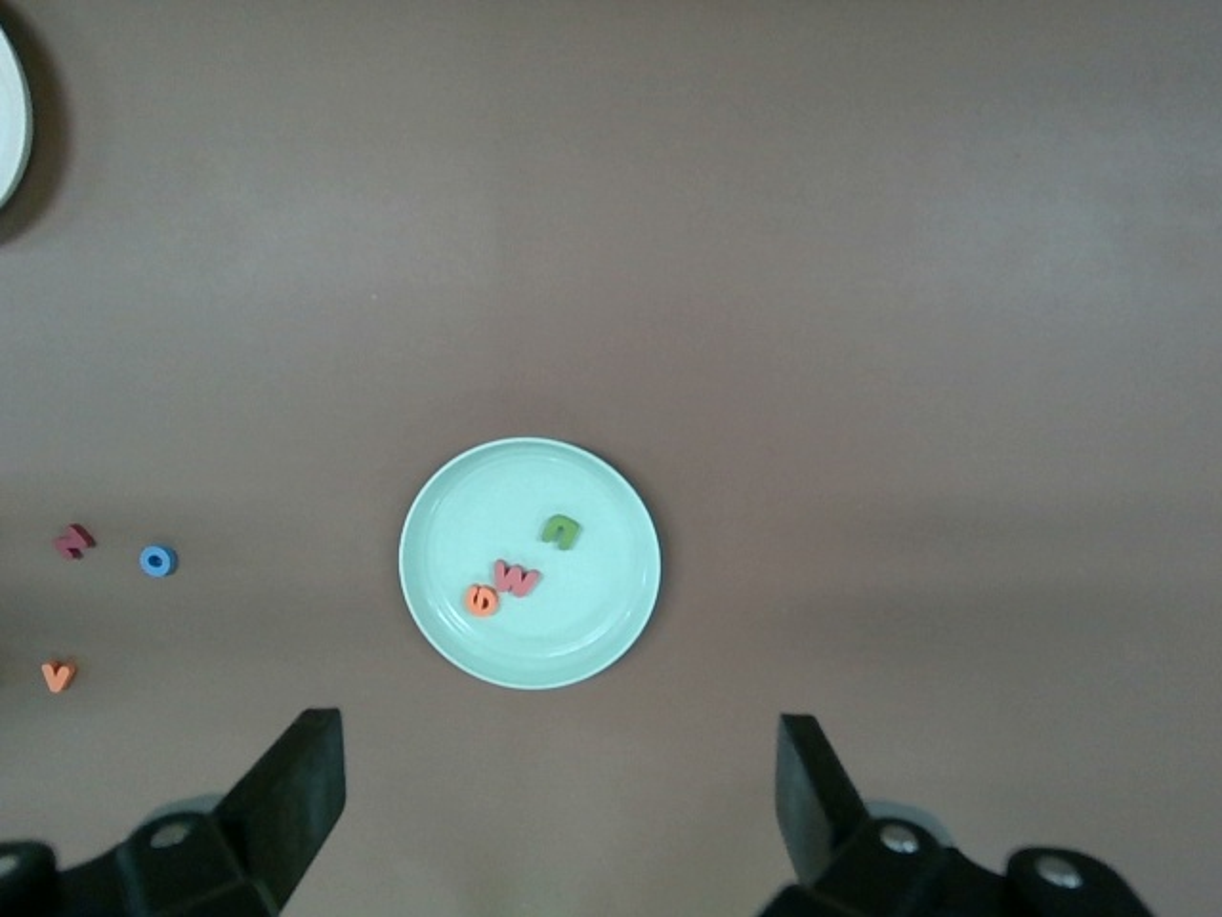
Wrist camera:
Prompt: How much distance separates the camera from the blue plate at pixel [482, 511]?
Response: 57.4 centimetres

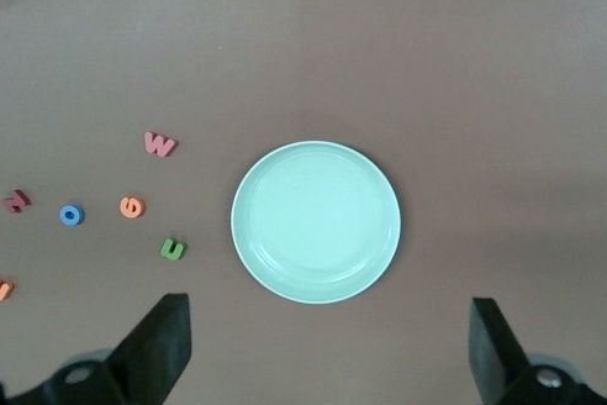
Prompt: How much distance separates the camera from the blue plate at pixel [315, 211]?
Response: 57.7 centimetres

